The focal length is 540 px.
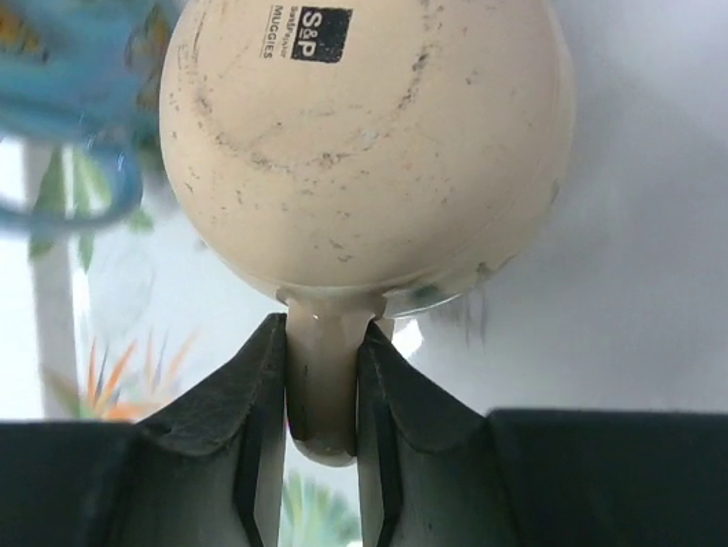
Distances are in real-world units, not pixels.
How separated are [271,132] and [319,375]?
0.056 metres

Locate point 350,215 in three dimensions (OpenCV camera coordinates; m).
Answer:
(-0.003, -0.012, 0.110)

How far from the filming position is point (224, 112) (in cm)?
11.5

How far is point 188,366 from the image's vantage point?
0.809ft

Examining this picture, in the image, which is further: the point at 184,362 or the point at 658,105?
the point at 184,362

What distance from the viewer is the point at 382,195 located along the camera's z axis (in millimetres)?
109

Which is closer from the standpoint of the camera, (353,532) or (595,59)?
(595,59)

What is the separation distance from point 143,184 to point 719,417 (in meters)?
0.250

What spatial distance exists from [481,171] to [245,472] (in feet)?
0.236

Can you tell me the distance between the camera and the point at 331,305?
123 mm

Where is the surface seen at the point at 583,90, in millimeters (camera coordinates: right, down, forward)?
(72, -60, 179)

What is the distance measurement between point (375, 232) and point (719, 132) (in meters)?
0.124

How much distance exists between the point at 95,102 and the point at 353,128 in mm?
137

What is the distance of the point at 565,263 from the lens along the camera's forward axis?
0.186m

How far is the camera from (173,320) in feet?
0.811

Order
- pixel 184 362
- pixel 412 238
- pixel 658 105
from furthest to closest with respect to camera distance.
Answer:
pixel 184 362, pixel 658 105, pixel 412 238

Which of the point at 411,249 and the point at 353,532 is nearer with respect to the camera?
the point at 411,249

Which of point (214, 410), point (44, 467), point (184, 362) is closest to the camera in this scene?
point (44, 467)

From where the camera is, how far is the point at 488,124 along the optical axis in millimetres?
107

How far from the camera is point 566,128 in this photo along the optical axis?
0.380 feet

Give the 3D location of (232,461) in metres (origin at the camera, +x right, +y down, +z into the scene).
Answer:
(-0.013, 0.019, 0.054)

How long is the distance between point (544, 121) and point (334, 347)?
6.6cm

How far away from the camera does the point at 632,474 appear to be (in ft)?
0.109
